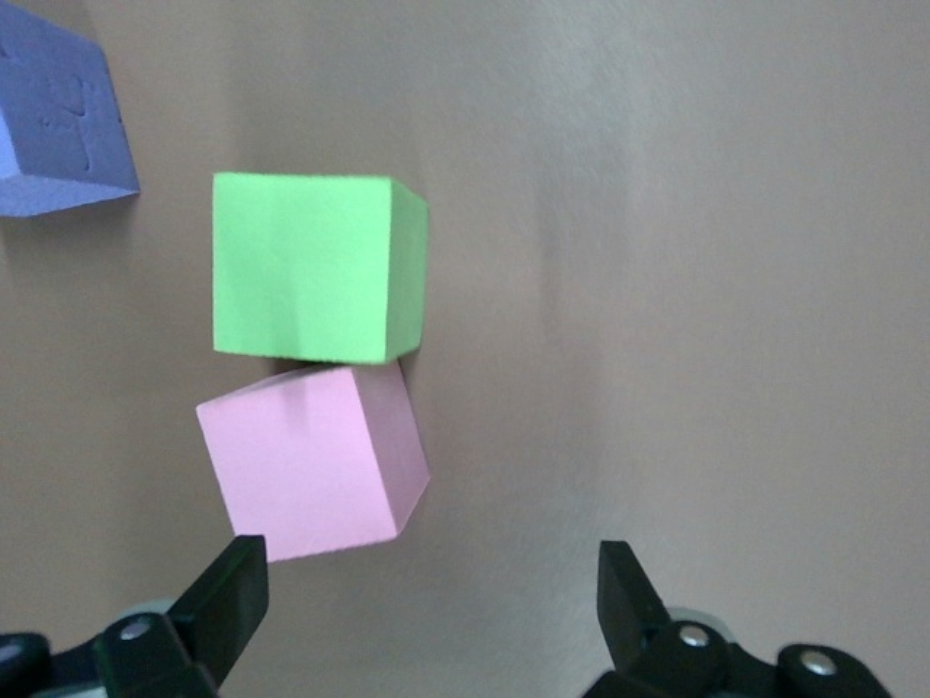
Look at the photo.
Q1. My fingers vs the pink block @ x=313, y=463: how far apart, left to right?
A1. Left 0.045 m

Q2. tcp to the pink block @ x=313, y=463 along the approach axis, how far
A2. Approximately 0.035 m

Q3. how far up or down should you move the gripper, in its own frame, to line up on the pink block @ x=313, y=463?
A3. Up 0.021 m

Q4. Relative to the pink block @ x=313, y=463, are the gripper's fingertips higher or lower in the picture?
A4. Lower

